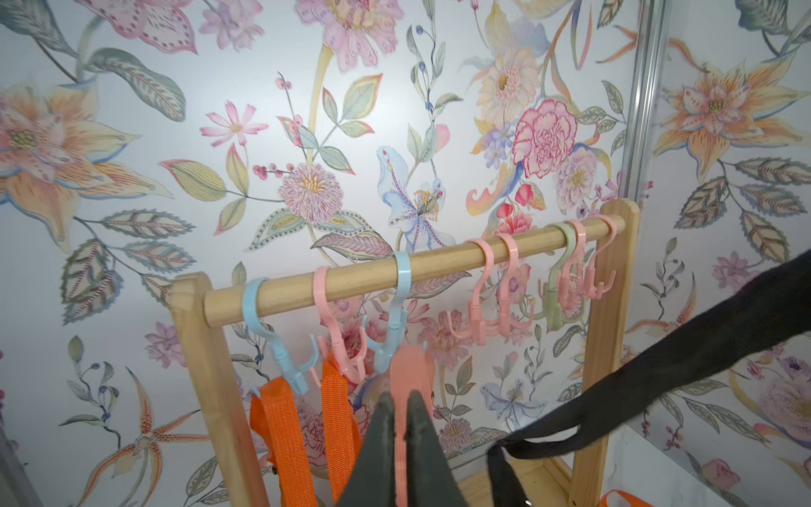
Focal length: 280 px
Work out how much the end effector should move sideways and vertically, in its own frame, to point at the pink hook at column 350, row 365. 49 millimetres to the left / 133 millimetres down
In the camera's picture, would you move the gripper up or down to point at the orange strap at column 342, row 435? down
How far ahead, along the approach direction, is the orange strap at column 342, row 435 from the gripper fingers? 92 millimetres
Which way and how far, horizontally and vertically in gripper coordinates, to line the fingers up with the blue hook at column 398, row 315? 3 millimetres to the left / 102 millimetres down
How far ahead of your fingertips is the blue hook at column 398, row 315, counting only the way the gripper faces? 168 millimetres
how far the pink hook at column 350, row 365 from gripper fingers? 197 millimetres
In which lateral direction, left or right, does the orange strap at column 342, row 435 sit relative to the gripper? left
